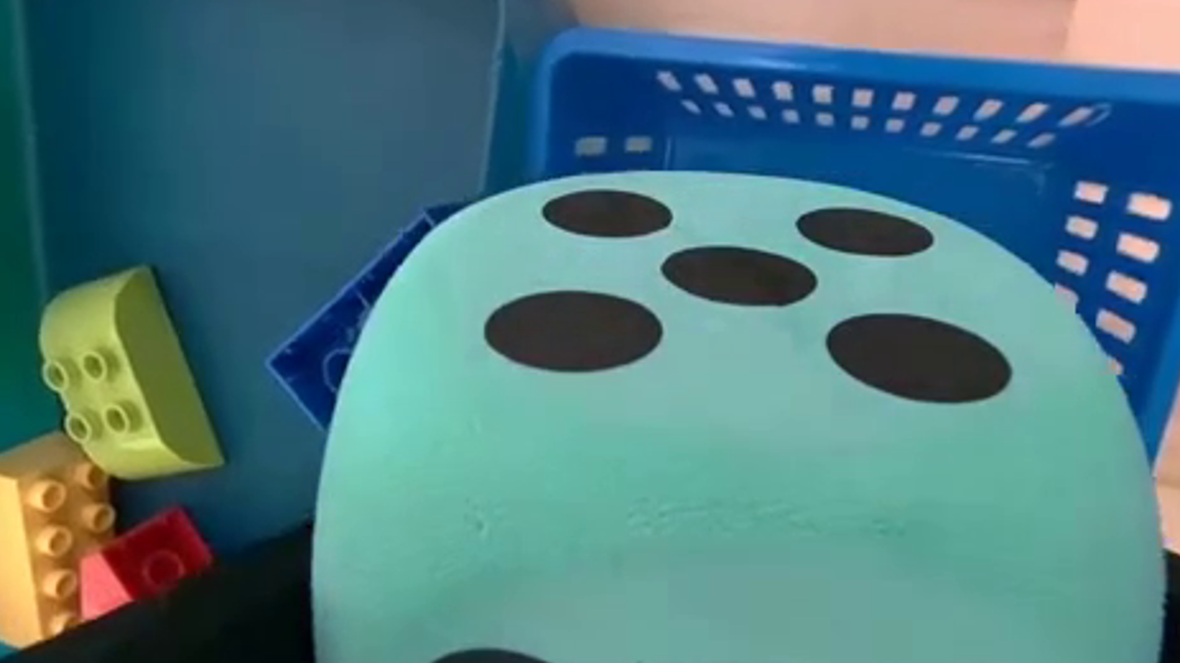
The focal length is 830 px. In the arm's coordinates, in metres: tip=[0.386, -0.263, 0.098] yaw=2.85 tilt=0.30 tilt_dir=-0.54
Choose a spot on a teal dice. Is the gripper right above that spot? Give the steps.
Teal dice: at (742, 564)
Spot straight below the gripper: (708, 528)
Gap right in the picture ≈ 0.010 m
Gap up in the picture ≈ 0.015 m, after correcting for the viewing angle (in raw pixels, the point is below the landing spot)
Picture right, in the arm's axes = (cos(yaw), sin(yaw)) = (cos(2.85), sin(2.85)) = (-0.958, 0.287)
Picture up, in the arm's axes = (-sin(yaw), cos(yaw)) = (-0.287, -0.958)
Move = gap right × picture right + gap up × picture up = 0.010 × (-0.958, 0.287) + 0.015 × (-0.287, -0.958) = (-0.014, -0.011) m
Goal = tip + move = (0.386, -0.263) + (-0.014, -0.011) = (0.372, -0.274) m
Length of the move = √((-0.014)² + (-0.011)²) = 0.018 m
Lined up (within 0.02 m)? 0.018 < 0.02, so yes
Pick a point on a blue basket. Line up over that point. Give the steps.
Blue basket: at (1081, 159)
Spot straight below the gripper: (708, 528)
Gap right in the picture ≈ 0.055 m
Gap up in the picture ≈ 0.046 m
Picture right, in the arm's axes = (cos(yaw), sin(yaw)) = (cos(2.85), sin(2.85)) = (-0.958, 0.287)
Picture up, in the arm's axes = (-sin(yaw), cos(yaw)) = (-0.287, -0.958)
Move = gap right × picture right + gap up × picture up = 0.055 × (-0.958, 0.287) + 0.046 × (-0.287, -0.958) = (-0.066, -0.028) m
Goal = tip + move = (0.386, -0.263) + (-0.066, -0.028) = (0.320, -0.291) m
Length of the move = √((-0.066)² + (-0.028)²) = 0.072 m
Lined up to begin with (within 0.02 m)? 0.072 ≥ 0.02, so no
